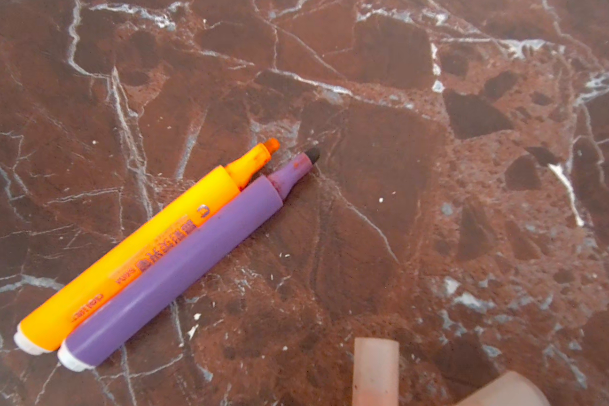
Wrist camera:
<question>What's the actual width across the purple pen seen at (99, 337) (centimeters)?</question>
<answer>~1.5 centimeters</answer>
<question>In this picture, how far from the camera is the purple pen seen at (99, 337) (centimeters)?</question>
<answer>~11.7 centimeters</answer>
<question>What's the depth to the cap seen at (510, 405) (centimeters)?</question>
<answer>~10.3 centimeters</answer>
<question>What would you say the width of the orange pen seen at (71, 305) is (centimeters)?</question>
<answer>~1.4 centimeters</answer>
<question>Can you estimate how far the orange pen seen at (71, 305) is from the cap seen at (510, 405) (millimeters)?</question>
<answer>~158 millimeters</answer>
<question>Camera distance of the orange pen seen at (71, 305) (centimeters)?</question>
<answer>~12.0 centimeters</answer>
